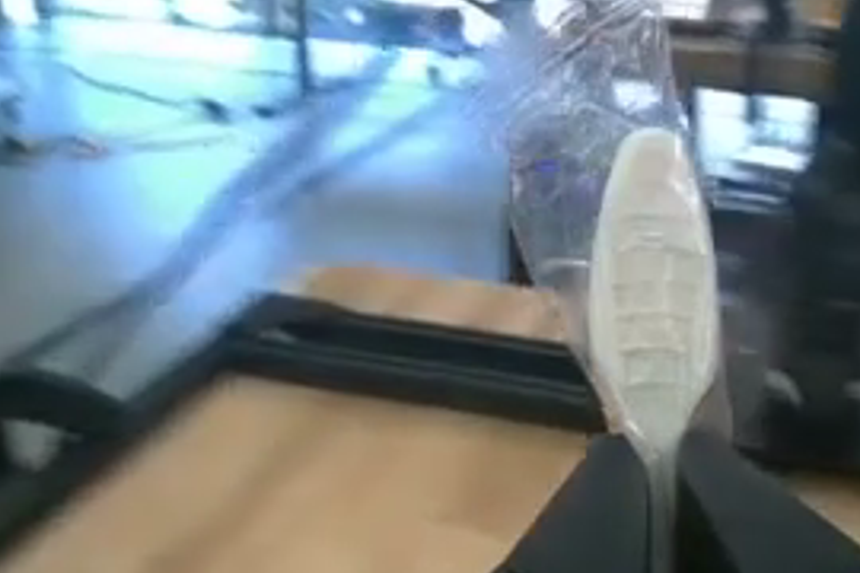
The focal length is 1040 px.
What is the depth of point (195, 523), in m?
0.511
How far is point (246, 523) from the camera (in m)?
0.512
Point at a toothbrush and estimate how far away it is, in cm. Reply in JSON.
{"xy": [657, 316], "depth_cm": 11.1}
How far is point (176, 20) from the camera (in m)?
4.649
